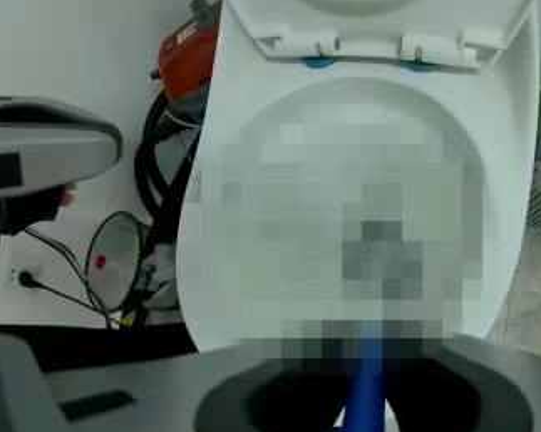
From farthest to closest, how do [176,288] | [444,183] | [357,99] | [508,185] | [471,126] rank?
[176,288] → [357,99] → [444,183] → [471,126] → [508,185]

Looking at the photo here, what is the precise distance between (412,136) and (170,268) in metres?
0.658

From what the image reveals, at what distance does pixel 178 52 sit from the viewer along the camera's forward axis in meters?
0.498

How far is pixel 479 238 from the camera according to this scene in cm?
17.3

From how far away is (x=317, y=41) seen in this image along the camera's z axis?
0.919 ft

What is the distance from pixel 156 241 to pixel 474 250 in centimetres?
80.3

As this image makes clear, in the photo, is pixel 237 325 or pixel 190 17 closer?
pixel 237 325

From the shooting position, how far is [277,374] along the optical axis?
6.7 centimetres

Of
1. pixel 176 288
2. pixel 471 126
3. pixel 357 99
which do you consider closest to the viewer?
pixel 471 126

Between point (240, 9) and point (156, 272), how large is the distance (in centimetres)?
64.3

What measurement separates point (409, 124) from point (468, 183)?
12.0 cm

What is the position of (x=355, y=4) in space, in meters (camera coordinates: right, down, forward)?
(0.073, -0.233, 0.216)

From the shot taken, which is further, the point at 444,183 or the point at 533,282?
the point at 533,282

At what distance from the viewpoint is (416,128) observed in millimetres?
291

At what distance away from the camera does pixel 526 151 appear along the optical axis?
0.155 m

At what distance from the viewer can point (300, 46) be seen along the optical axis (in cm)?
29.6

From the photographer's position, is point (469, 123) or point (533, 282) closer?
point (469, 123)

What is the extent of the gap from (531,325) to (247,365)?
0.679 metres

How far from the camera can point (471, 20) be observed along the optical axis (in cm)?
16.3

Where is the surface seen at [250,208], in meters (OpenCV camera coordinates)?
(-0.029, -0.011, 0.380)

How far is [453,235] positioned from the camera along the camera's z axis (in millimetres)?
242

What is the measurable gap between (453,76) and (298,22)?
20.8cm

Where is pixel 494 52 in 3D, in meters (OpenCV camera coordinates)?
(0.221, -0.181, 0.165)
